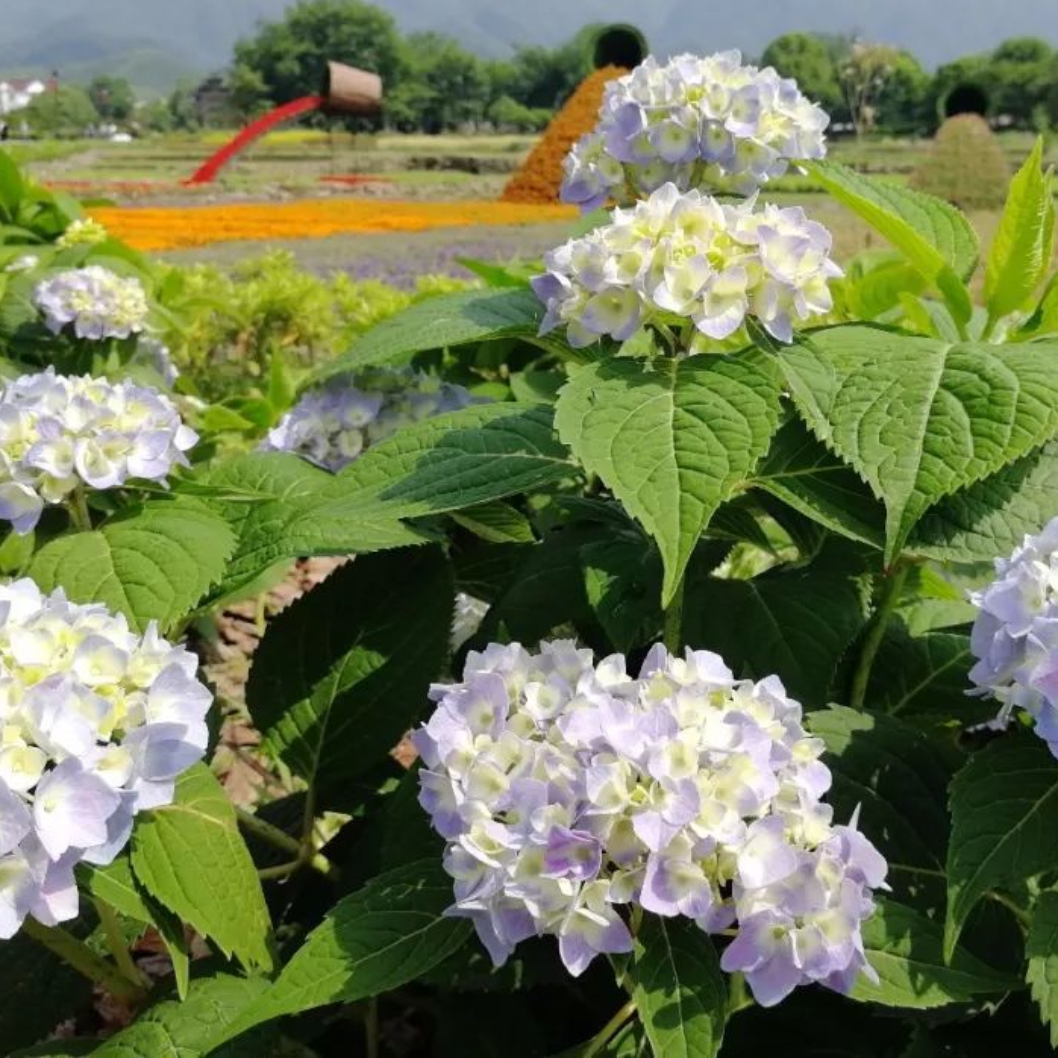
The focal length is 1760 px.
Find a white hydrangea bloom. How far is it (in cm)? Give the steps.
Pixel: (688, 269)
Edge pixels: (531, 282), (832, 259)
Size in pixels = √((832 - 531)² + (282 - 259)²) = 302 px
Physical size ≈ 13.1 cm
Depth = focal length × physical size / size in pixels = 1760 × 13.1 / 302 = 76.3 cm
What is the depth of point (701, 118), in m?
0.83
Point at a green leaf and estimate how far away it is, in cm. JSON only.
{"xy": [937, 406], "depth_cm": 75.0}
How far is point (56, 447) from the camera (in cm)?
81.1
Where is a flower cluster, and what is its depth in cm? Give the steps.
Pixel: (644, 811)
Edge pixels: (417, 729), (870, 896)
Size in pixels = √((870 - 417)² + (896 - 729)²) = 483 px
Physical size ≈ 19.4 cm
Depth = focal length × physical size / size in pixels = 1760 × 19.4 / 483 = 70.7 cm
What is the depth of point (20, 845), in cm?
70.1
